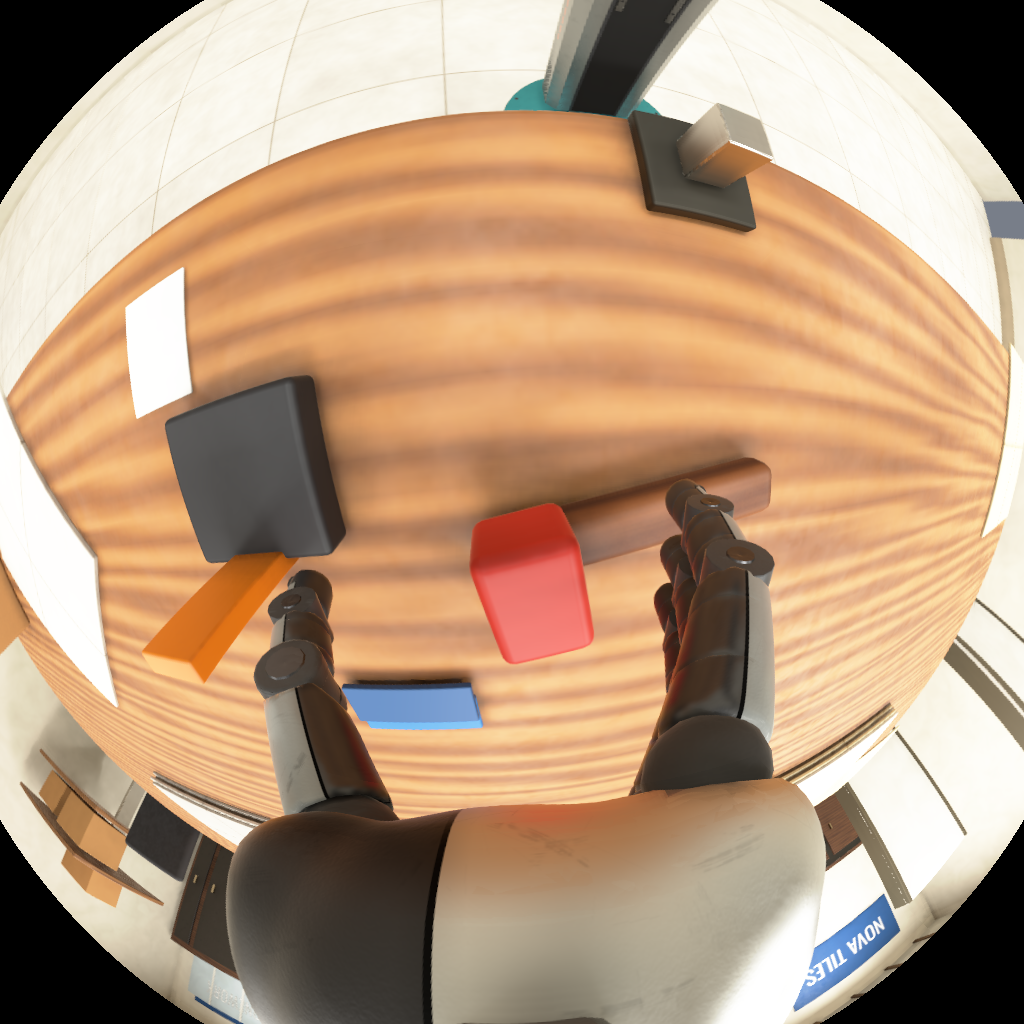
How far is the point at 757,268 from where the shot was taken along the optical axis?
0.610 ft

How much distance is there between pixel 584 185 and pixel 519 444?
189 mm

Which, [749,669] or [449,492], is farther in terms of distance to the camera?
[449,492]

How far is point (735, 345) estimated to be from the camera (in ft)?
0.692

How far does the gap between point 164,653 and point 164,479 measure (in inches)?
7.94

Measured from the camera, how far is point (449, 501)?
245mm

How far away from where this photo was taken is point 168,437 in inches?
6.84

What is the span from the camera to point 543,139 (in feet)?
0.487

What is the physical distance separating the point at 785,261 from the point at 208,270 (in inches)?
17.89

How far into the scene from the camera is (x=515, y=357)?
0.211 metres

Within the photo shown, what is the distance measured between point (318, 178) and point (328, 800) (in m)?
0.318

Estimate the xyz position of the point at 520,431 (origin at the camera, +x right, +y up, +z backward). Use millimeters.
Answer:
(6, 52, -230)

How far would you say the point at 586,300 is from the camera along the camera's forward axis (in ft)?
0.651

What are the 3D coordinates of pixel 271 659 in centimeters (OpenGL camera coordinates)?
(-6.5, -4.0, -7.7)

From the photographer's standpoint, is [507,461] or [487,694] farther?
[487,694]

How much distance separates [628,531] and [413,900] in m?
0.225

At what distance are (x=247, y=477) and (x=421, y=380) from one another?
13.3cm

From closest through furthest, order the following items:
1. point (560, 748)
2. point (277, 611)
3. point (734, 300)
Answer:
1. point (277, 611)
2. point (734, 300)
3. point (560, 748)

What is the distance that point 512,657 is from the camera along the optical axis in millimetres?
188

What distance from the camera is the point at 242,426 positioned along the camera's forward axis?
17.9 centimetres

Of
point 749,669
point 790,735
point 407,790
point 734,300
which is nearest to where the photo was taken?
point 749,669

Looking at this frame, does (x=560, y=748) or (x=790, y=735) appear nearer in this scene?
(x=560, y=748)

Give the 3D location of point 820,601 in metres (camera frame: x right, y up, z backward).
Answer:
(0.385, -0.112, -0.323)
